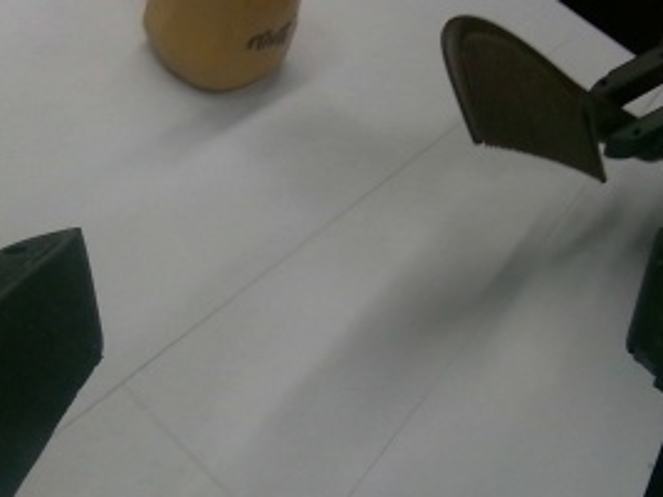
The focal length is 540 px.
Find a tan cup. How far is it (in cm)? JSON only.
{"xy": [221, 40], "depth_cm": 27.5}
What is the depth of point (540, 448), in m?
0.248
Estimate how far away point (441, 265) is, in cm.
28.9
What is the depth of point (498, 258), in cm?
30.6
